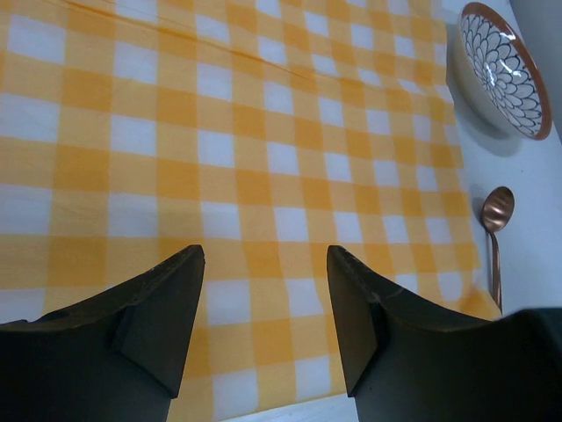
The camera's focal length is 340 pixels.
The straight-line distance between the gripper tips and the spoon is 0.336 m.
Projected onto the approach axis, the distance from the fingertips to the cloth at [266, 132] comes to 0.126 m.
